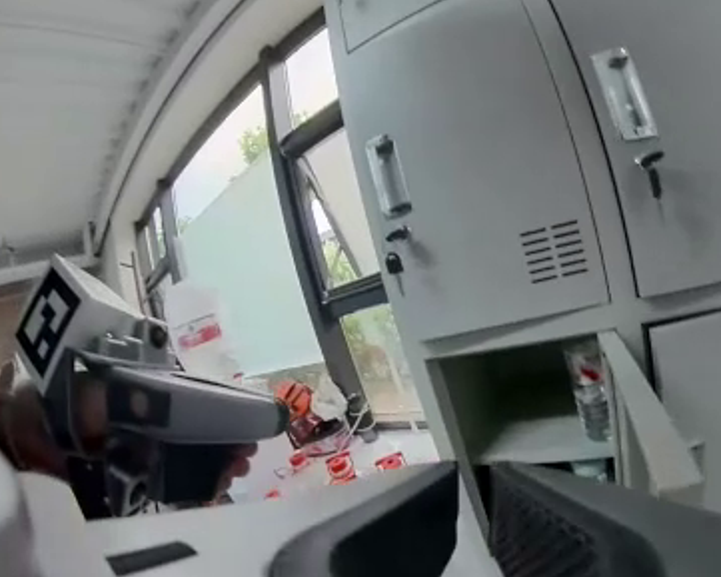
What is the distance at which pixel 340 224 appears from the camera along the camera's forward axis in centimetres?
157.3

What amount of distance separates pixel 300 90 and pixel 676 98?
1901 mm

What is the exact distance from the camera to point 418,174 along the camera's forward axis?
0.367m

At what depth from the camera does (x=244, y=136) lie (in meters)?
2.048

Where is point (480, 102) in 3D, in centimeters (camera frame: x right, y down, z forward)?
(12.5, -22.4, 31.1)

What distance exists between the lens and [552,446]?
379 millimetres

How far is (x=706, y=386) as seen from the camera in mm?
170

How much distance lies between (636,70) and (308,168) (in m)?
1.610

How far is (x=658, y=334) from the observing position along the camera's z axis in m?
0.205

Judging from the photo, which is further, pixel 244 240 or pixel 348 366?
pixel 244 240

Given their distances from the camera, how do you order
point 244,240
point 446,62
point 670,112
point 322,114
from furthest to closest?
point 244,240
point 322,114
point 446,62
point 670,112

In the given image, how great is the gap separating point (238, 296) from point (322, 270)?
0.916 meters

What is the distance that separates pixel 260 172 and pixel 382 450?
1737mm

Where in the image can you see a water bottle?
[588, 396]

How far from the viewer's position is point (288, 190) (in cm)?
166.7

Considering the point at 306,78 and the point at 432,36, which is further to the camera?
the point at 306,78

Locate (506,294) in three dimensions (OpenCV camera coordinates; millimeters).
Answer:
(167, 5, 322)

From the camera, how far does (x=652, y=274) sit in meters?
0.217
